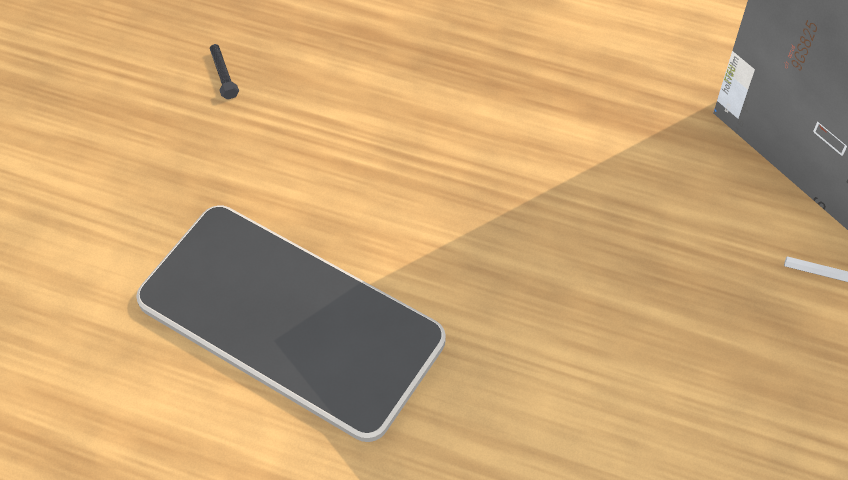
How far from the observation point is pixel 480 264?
648 millimetres

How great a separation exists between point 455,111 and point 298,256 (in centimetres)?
13.3

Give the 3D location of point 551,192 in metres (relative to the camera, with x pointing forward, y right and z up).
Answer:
(0.672, 0.070, 0.026)

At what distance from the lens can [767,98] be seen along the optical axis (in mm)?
649

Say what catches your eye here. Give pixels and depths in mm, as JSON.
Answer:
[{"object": "phone", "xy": [293, 321], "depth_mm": 622}]

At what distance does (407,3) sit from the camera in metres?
0.747

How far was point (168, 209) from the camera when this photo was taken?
2.195 feet

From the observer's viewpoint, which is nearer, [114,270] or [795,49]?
[795,49]

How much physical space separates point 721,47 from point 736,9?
1.29 inches

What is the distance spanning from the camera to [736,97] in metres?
0.671

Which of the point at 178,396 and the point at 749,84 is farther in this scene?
the point at 749,84

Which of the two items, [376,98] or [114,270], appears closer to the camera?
[114,270]

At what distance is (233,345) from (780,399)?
0.902 ft

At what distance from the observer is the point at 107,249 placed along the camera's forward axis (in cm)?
65.6

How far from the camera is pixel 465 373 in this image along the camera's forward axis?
61.4 cm

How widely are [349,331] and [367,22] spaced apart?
21.6 centimetres

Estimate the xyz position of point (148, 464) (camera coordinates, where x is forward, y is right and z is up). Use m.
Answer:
(0.591, -0.134, -0.109)

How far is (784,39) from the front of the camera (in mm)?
612
